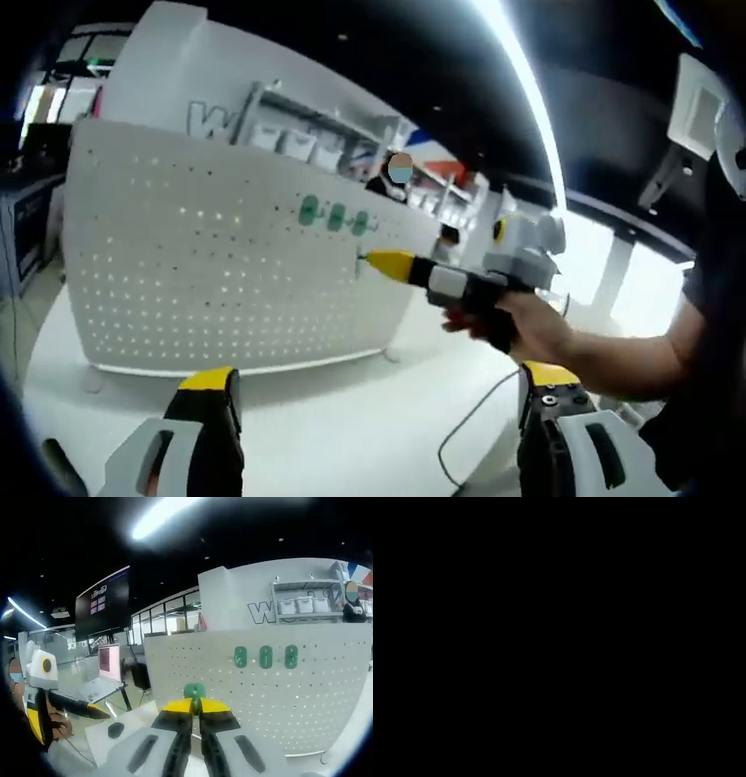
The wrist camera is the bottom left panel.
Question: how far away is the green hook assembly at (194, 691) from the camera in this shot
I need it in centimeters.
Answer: Approx. 12.6 cm

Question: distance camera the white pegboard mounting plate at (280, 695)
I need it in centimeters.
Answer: Approx. 18.8 cm

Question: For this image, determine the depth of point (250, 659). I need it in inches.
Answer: Approx. 8.8 in

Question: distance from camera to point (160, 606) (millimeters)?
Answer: Approx. 4963 mm

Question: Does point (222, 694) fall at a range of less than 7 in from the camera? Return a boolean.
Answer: False

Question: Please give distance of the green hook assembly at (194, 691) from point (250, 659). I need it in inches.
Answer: Approx. 5.9 in

